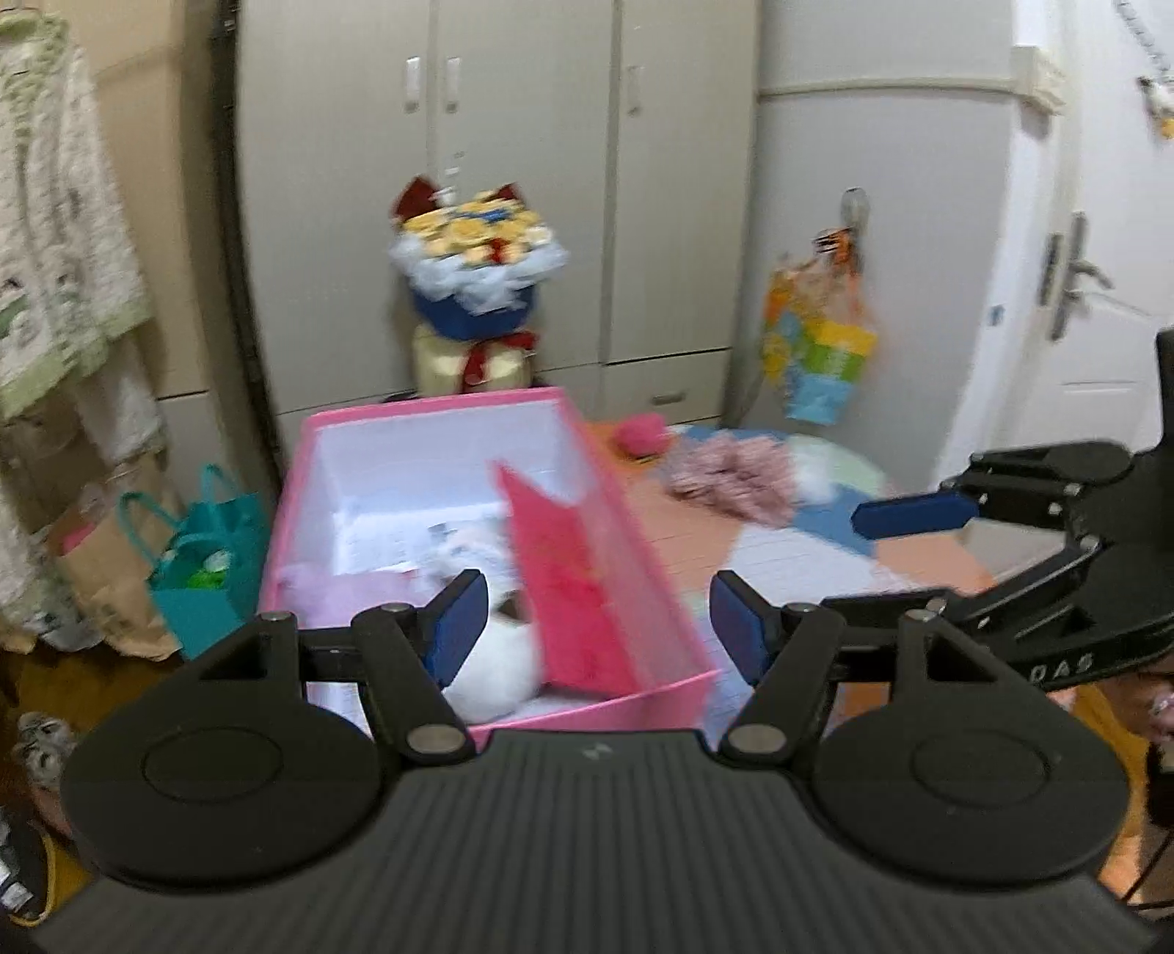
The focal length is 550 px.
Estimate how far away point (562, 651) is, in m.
0.283
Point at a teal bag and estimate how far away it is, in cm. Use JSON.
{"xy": [202, 614], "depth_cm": 72.7}
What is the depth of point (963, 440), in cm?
74.7
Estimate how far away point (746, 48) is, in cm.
92.5
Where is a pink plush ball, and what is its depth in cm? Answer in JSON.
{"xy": [642, 435], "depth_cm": 57.4}
